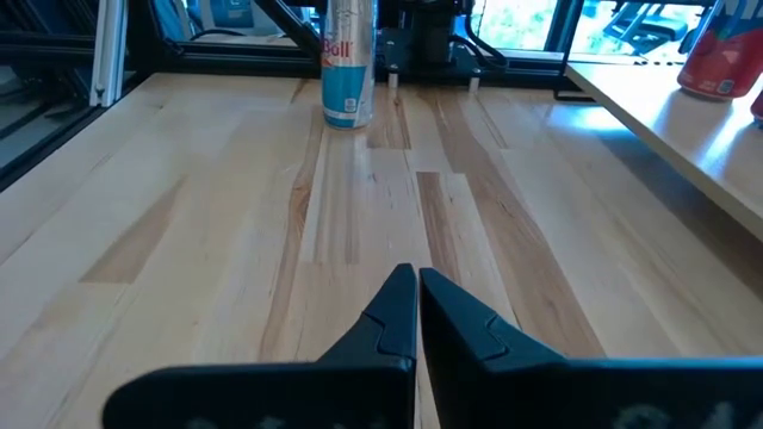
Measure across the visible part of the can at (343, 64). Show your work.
Actual size ≈ 5.0 cm
Opposite edges: (322, 64), (373, 64)
Apparent size = 373 - 322 = 51 px
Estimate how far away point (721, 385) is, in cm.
3.5
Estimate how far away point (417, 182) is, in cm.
33.3
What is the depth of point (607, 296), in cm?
24.5
